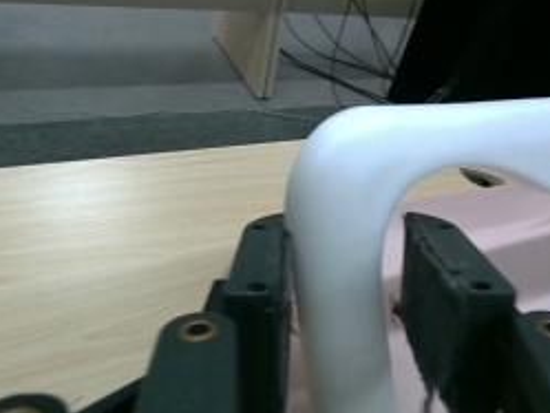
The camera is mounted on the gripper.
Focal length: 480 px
Is the spot at pixel x=363, y=62 further back in the scene than the spot at pixel x=93, y=173?
A. No
B. Yes

B.

How far away from the viewer does the spot at pixel x=206, y=3 sit?
A. 1466 millimetres
B. 341 millimetres
C. 3039 millimetres
D. 707 millimetres

A.

Is it the spot at pixel x=93, y=235 or the spot at pixel x=482, y=341 that's closer to the camera?
A. the spot at pixel x=482, y=341
B. the spot at pixel x=93, y=235

A.

